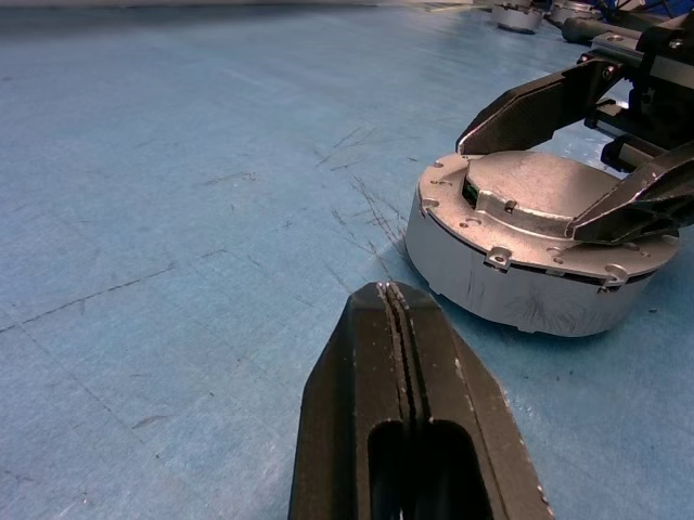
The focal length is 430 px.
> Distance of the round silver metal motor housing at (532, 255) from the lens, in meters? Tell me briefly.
Measured from the camera, the round silver metal motor housing at (532, 255) is 0.138 meters away.
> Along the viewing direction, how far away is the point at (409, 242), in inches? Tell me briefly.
The point at (409, 242) appears at a camera distance of 6.9 inches.
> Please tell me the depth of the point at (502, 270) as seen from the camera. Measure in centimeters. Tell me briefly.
The point at (502, 270) lies at roughly 14.0 centimeters from the camera.
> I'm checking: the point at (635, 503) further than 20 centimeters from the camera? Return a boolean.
False
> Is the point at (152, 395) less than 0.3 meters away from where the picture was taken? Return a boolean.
True
